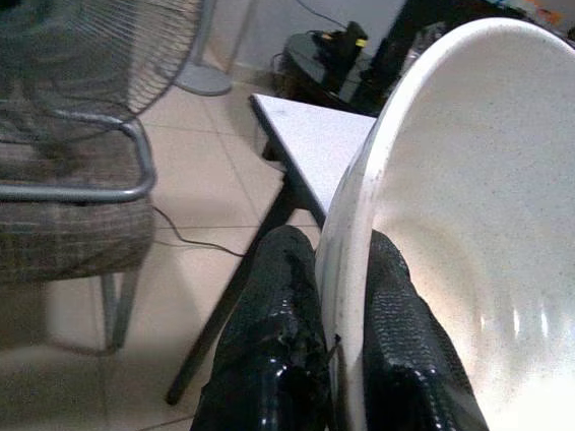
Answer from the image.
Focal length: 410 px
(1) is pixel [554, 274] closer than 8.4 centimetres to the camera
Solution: No
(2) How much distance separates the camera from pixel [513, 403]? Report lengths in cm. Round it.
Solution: 14 centimetres from the camera.
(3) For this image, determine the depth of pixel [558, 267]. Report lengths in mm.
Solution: It's about 151 millimetres away.
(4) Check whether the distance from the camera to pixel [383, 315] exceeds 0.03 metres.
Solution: Yes
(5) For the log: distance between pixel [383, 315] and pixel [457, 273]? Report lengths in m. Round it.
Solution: It's about 0.10 metres.
